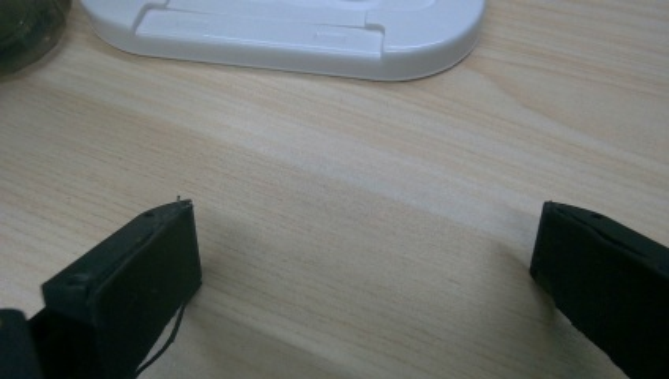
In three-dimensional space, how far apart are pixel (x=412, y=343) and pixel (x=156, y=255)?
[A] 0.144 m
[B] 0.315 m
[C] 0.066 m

C

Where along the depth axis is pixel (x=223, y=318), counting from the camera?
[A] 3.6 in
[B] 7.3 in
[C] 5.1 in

A

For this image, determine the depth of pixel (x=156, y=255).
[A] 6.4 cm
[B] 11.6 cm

A

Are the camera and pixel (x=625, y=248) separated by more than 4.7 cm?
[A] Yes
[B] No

A

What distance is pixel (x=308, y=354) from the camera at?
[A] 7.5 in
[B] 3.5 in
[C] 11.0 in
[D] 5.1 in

B

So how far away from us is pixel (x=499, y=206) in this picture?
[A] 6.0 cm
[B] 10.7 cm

B

